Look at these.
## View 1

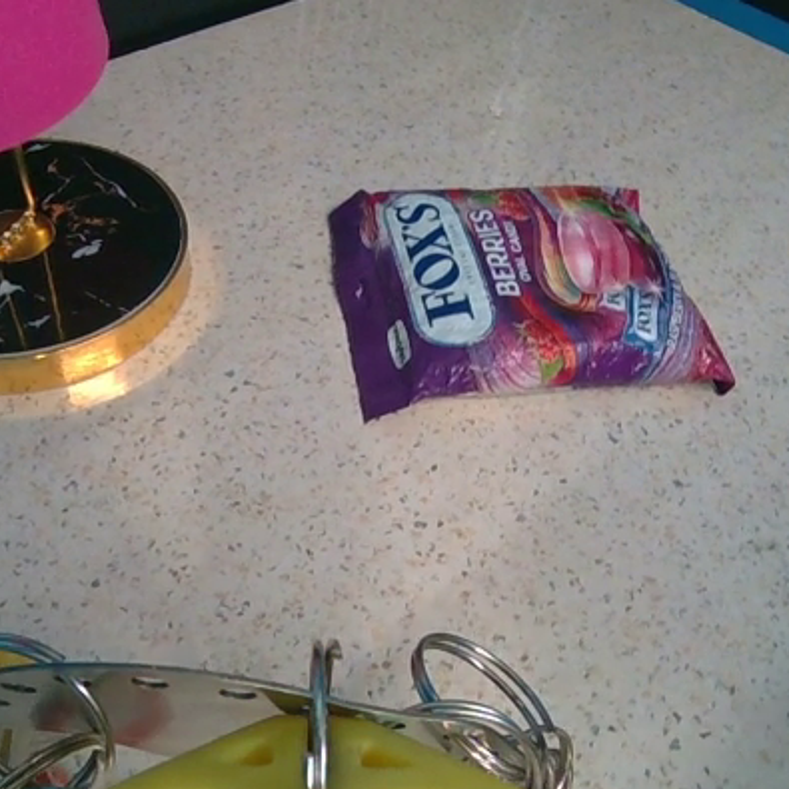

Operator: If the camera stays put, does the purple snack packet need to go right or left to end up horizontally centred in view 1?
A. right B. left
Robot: B
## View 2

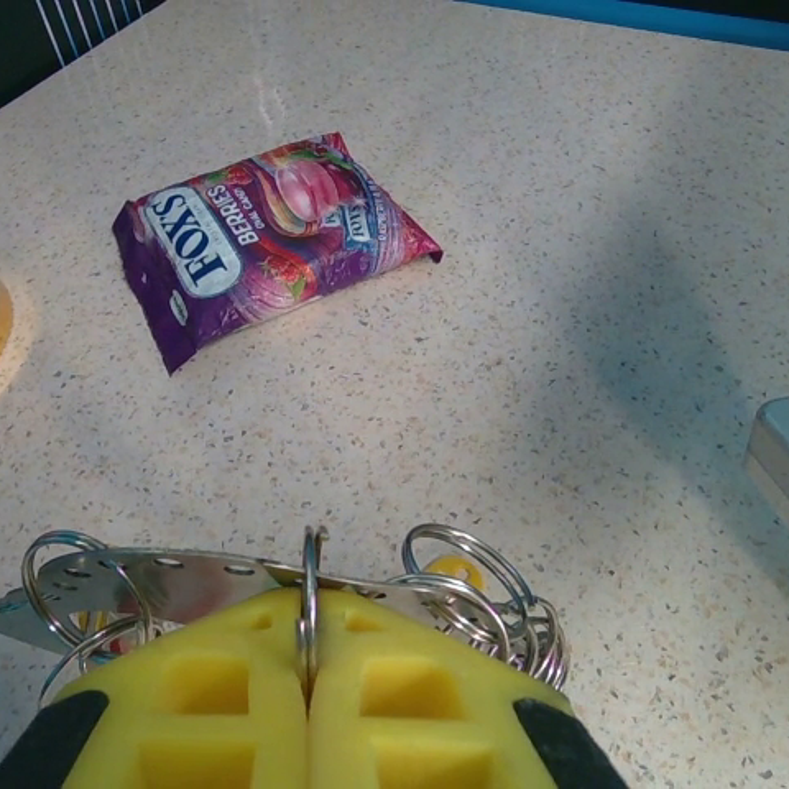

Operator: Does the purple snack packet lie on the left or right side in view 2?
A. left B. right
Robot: A
